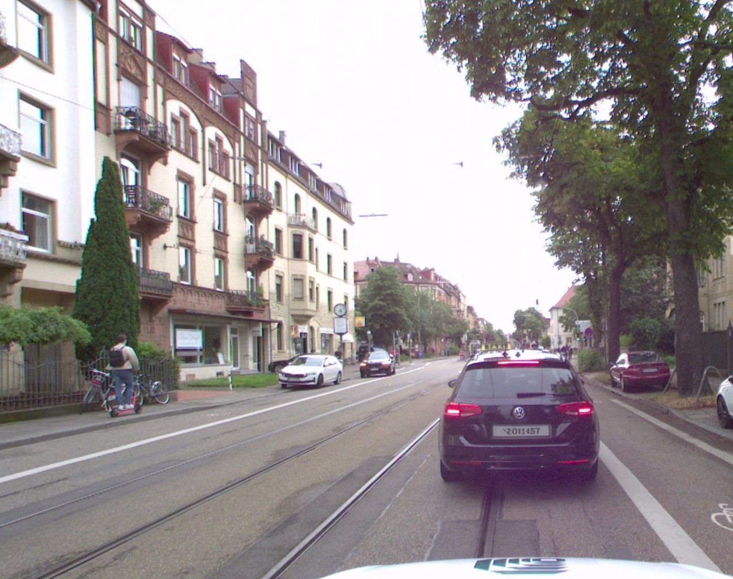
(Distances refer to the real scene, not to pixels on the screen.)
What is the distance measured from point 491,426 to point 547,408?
2.01 feet

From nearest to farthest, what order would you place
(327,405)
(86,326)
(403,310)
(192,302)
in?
1. (327,405)
2. (86,326)
3. (192,302)
4. (403,310)

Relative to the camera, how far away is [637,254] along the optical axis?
81.3 ft

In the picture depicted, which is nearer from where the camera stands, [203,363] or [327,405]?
[327,405]

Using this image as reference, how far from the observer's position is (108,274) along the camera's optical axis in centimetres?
1919

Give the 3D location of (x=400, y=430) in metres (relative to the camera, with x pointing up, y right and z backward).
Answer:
(-2.63, 0.70, -10.58)

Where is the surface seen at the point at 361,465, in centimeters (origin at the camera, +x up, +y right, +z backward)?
(-230, -2, -747)

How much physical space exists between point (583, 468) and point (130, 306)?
17.0 meters

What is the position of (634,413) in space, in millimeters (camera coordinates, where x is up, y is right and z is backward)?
(-2825, 6199, -11771)

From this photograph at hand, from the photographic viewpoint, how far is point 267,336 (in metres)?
42.1

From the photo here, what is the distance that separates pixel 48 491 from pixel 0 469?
2.42 m

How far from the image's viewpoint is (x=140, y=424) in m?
14.8

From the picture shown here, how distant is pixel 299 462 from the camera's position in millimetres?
7932

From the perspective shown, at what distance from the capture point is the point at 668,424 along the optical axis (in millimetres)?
9979

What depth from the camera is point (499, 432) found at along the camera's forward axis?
5.36 meters

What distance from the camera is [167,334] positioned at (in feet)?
103

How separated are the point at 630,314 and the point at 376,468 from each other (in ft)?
112

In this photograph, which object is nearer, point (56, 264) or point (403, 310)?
point (56, 264)

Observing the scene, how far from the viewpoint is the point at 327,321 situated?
54.2 metres

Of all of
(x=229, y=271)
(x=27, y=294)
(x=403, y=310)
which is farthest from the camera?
(x=403, y=310)

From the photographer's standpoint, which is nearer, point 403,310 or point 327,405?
point 327,405

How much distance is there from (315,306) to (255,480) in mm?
41118

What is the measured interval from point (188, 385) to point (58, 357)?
4.77 metres
